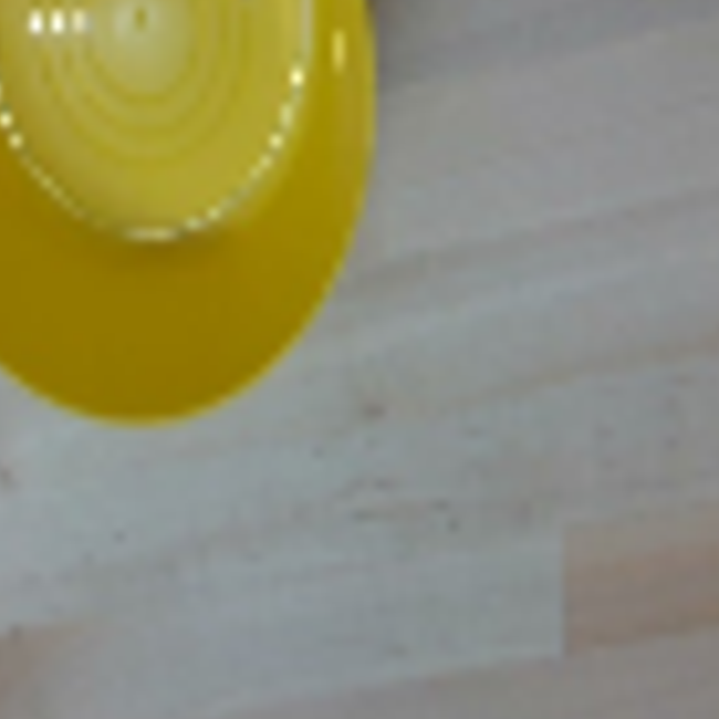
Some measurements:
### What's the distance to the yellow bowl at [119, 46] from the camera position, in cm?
32.2 cm

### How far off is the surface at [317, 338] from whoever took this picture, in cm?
34.9 cm

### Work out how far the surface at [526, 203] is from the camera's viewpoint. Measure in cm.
33.6 cm

